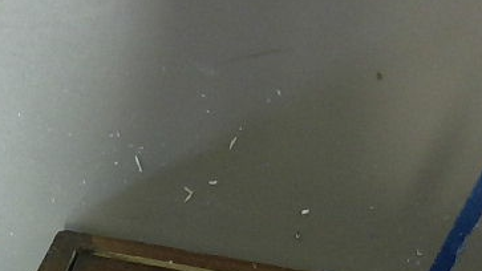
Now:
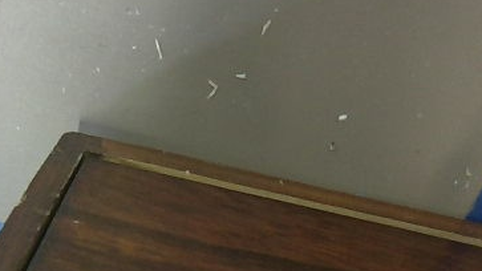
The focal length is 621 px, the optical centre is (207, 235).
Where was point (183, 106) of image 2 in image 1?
[163, 209]
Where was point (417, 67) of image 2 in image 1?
[366, 169]
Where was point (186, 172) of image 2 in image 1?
[169, 261]
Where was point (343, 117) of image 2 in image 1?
[305, 211]
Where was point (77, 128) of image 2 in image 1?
[68, 228]
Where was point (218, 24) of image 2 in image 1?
[190, 141]
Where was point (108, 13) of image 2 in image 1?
[92, 136]
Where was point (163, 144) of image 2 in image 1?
[146, 241]
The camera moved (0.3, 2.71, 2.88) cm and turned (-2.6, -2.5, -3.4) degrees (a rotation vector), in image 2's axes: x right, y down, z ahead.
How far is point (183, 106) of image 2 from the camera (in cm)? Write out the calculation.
Same point in image 1: (163, 209)
Lens distortion: small
With the camera's turn undone = (163, 209) rotated by (2.6, 2.5, 3.4) degrees = (193, 179)
Shift in y = 179 − 106 = 73 px
Pixels from centre = 179 − 235 = -56 px
Depth = (focal length × move down − pixels from centre × move ahead) / shift = (621 × 2.71 − (-56) × 2.88) / 73 = (1682.91 − (-161.28)) / 73 = 1844.19 / 73 = 25.3 cm
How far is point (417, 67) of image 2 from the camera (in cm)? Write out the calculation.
Same point in image 1: (366, 169)
Lens distortion: small
With the camera's turn undone = (366, 169) rotated by (2.6, 2.5, 3.4) degrees = (401, 150)
Shift in y = 150 − 67 = 83 px
Pixels from centre = 150 − 235 = -85 px
Depth = (focal length × move down − pixels from centre × move ahead) / shift = (621 × 2.71 − (-85) × 2.88) / 83 = (1682.91 − (-244.8)) / 83 = 1927.71 / 83 = 23.2 cm
